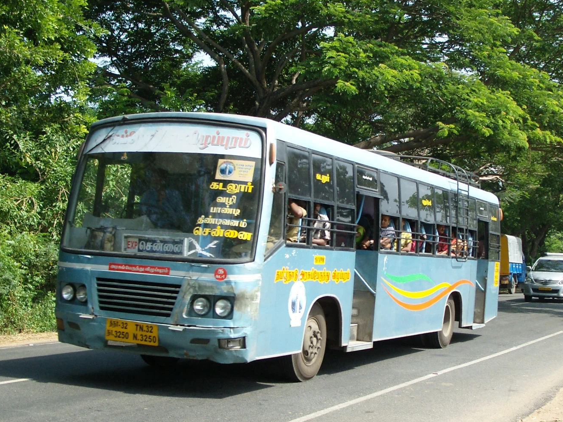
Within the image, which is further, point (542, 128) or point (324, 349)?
point (542, 128)

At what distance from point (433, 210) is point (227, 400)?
675cm

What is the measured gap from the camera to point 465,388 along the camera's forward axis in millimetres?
10590

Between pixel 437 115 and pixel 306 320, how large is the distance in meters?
13.4

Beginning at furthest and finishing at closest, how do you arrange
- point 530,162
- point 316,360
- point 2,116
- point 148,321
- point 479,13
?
1. point 530,162
2. point 479,13
3. point 2,116
4. point 316,360
5. point 148,321

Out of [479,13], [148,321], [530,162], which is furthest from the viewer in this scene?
[530,162]

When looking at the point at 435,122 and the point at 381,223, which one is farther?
the point at 435,122

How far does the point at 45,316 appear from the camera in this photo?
53.3 feet

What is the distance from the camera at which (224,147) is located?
9218mm

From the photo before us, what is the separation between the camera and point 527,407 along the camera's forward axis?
942 cm

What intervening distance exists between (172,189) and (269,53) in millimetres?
14685

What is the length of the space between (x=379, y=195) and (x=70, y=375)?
202 inches

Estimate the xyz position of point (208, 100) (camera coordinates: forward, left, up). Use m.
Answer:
(25.31, 2.25, 3.43)

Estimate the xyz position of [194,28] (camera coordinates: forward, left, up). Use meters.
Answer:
(23.39, 2.47, 5.19)

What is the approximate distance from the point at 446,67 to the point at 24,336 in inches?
524

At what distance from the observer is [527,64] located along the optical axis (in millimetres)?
26122

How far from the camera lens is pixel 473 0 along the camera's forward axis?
22262mm

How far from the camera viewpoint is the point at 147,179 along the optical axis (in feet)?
30.6

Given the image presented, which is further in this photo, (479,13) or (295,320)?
(479,13)

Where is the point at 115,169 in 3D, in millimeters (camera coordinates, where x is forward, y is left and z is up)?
(9637, 1949, 483)

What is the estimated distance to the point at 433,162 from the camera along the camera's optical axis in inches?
946

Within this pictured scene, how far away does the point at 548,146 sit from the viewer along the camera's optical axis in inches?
1035

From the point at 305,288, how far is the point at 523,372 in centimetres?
450
